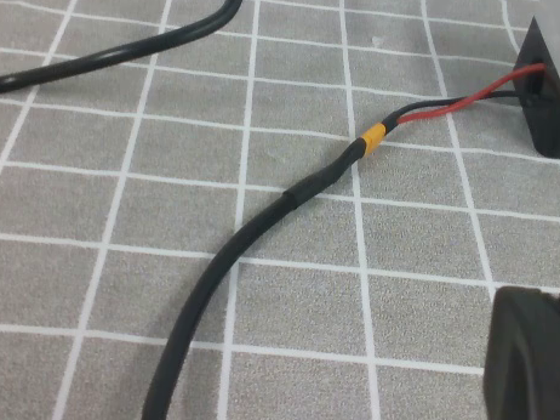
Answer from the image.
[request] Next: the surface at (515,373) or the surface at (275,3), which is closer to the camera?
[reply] surface at (515,373)
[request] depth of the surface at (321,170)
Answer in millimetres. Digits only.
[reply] 310
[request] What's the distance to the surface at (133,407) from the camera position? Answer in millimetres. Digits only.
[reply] 228
